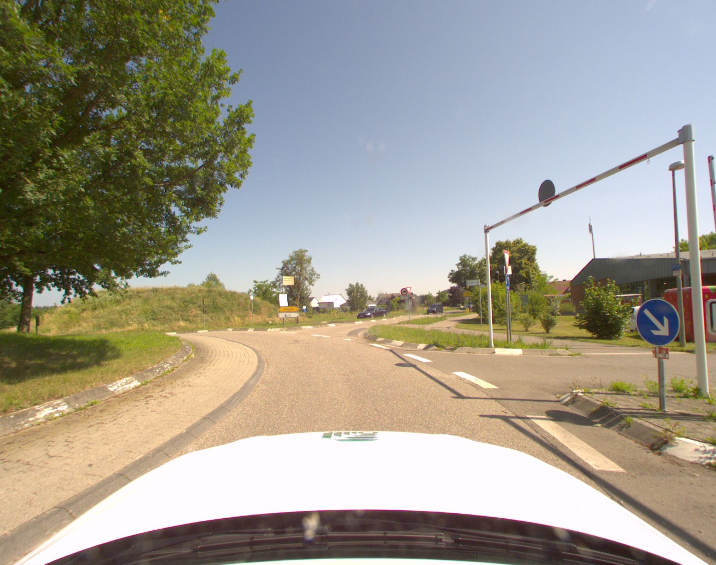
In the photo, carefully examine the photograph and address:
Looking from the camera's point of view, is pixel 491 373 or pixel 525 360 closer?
pixel 491 373

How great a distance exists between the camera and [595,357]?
9.51m

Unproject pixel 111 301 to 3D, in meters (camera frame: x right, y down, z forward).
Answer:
(-26.24, 2.06, 35.45)

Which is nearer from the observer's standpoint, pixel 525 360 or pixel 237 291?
pixel 525 360

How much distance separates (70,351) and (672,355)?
16450mm

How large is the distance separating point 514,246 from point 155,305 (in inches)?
2047

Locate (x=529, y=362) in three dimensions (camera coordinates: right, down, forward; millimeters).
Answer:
(4225, 1972, 8577)

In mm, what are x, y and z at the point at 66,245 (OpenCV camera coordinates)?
(-7665, -946, 8790)

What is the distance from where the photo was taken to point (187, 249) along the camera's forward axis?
437 inches

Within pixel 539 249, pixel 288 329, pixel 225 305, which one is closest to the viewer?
pixel 288 329

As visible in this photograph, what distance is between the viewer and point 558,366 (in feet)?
26.4

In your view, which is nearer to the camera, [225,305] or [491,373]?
[491,373]

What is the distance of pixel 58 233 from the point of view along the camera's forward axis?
312 inches

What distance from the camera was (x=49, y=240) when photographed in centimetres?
761

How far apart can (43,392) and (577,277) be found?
6944 cm

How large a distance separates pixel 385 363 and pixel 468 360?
2269mm

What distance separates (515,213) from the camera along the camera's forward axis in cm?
950

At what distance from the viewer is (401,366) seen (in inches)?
326

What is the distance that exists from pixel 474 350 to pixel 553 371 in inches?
127

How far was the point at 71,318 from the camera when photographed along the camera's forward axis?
107 ft

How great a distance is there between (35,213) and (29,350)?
219 inches

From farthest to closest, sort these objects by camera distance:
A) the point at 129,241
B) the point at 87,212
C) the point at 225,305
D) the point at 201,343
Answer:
1. the point at 225,305
2. the point at 201,343
3. the point at 129,241
4. the point at 87,212

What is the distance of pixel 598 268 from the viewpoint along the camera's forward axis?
1839 inches
